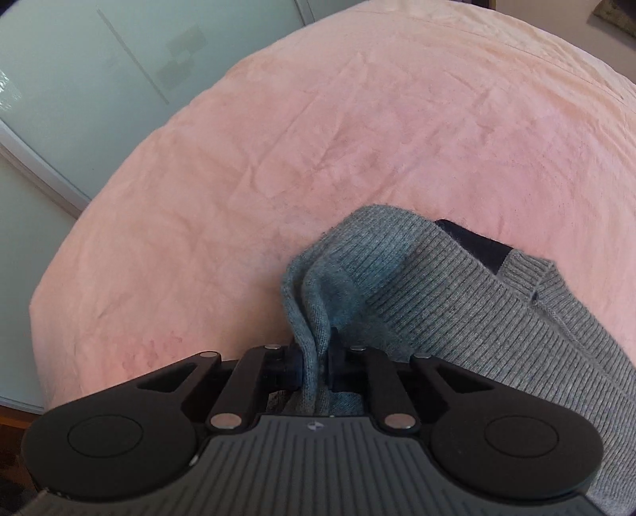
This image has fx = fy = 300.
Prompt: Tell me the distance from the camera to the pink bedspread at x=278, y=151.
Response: That's 252 millimetres.

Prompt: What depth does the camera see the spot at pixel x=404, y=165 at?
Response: I'd say 211 millimetres.

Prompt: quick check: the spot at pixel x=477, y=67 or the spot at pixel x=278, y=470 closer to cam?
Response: The nearer one is the spot at pixel x=278, y=470.

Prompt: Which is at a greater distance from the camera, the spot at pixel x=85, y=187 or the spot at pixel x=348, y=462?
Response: It would be the spot at pixel x=85, y=187.

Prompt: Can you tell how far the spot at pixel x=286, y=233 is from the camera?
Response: Around 212 millimetres.

